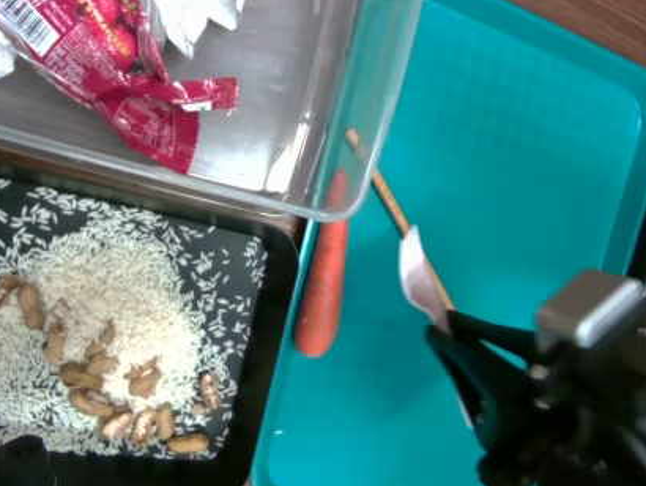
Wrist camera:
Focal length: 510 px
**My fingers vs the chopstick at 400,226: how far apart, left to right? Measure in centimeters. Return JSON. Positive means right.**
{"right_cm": 7.7}

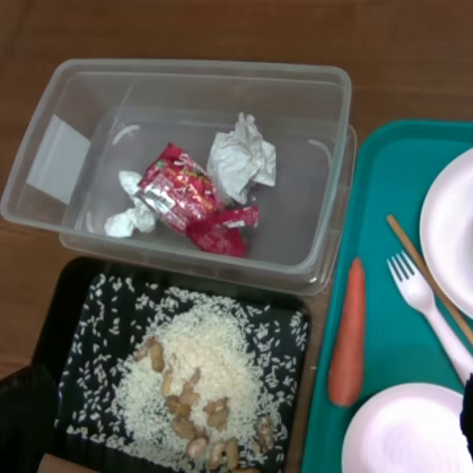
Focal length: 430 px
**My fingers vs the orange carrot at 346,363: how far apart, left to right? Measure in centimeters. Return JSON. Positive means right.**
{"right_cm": 7.2}

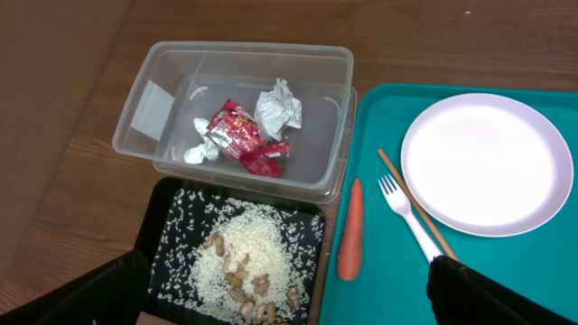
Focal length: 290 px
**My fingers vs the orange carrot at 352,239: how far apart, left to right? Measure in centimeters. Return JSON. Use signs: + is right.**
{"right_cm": 7.9}

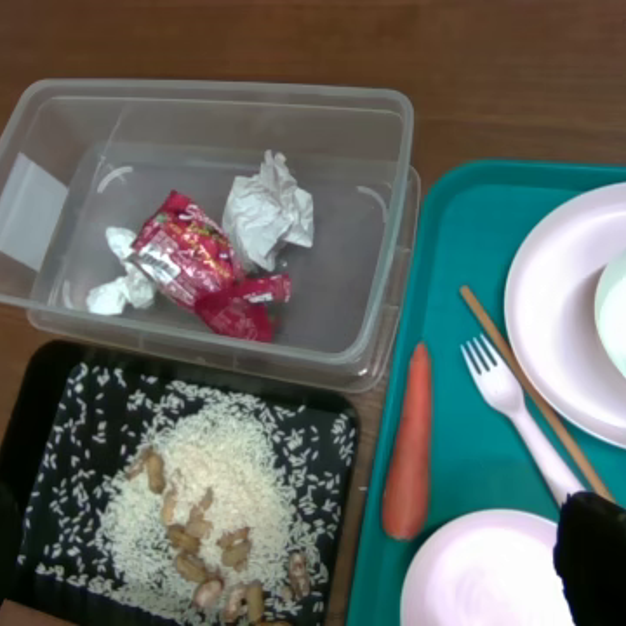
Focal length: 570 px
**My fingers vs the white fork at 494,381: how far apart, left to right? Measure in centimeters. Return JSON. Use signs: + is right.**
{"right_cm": 13.9}

